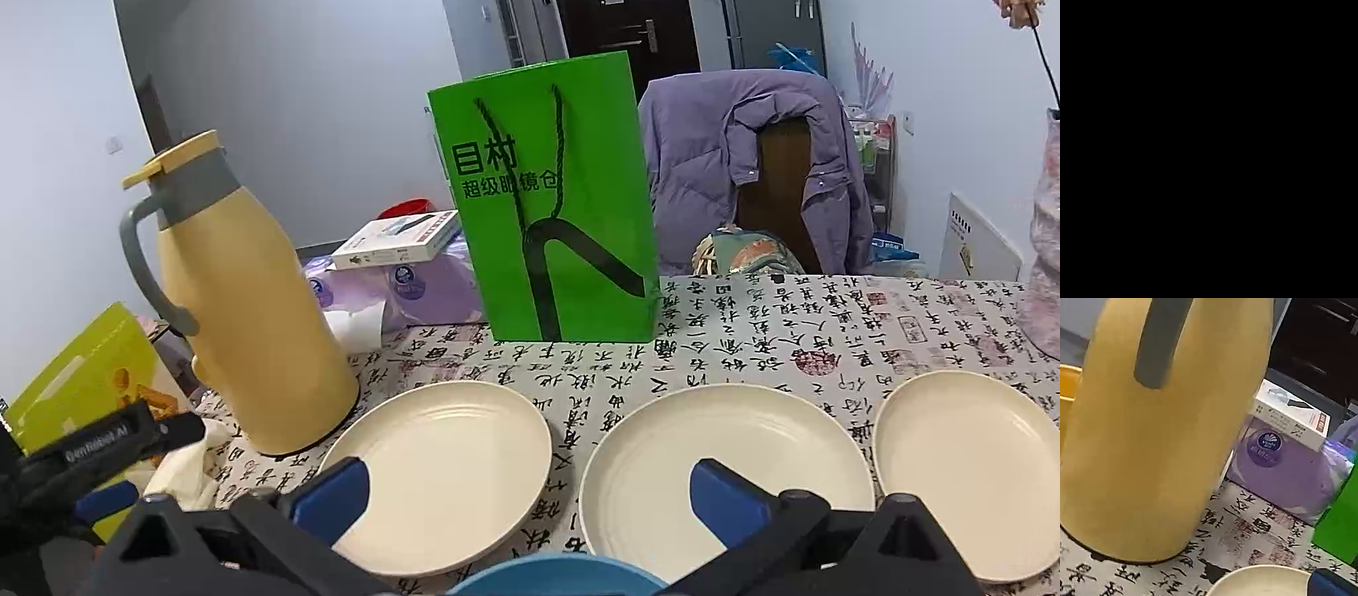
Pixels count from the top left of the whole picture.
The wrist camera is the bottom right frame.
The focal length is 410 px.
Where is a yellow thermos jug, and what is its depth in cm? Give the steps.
Pixel: (1164, 435)
Edges: (1094, 327), (1256, 393)
Size in pixels = sqrt((1256 - 1094)^2 + (393 - 327)^2) = 175 px
Real size: about 13.1 cm
Depth = focal length * real size / size in pixels = 410 * 13.1 / 175 = 30.7 cm
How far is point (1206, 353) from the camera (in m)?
0.258
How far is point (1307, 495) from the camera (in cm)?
49.1
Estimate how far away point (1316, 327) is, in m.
4.405
